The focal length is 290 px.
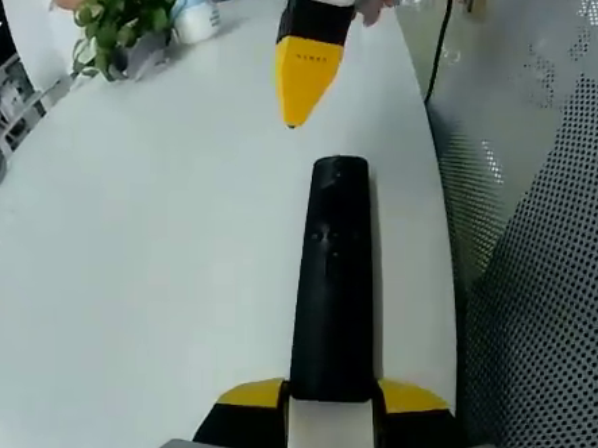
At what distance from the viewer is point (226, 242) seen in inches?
7.16

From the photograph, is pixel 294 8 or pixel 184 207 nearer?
pixel 294 8

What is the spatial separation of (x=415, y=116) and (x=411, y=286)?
0.543ft

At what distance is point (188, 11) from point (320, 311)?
2.161 ft

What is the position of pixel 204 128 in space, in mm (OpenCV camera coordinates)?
(-99, -98, 272)

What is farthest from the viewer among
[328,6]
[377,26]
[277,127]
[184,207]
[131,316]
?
[377,26]

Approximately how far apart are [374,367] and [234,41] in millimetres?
581

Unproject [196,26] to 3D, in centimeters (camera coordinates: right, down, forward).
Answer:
(-24.2, -43.7, 49.2)

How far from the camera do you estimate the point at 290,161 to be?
21.7cm

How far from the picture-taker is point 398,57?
0.324m

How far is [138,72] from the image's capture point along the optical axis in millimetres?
444

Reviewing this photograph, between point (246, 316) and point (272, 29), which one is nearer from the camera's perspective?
point (246, 316)

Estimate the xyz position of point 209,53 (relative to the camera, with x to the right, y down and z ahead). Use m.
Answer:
(-0.176, -0.318, 0.447)

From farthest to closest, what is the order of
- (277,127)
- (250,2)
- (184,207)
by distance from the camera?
(250,2) → (277,127) → (184,207)

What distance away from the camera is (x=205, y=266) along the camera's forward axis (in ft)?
0.569

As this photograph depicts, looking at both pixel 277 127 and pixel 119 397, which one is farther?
pixel 277 127

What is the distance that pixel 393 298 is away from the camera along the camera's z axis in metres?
0.140

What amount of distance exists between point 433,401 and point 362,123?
0.219m

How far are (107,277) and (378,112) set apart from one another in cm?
27.0

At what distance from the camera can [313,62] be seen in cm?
12.0

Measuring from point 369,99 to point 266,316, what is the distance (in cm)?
22.4

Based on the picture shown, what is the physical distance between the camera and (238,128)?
259 millimetres

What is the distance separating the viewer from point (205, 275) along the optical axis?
17.0 centimetres
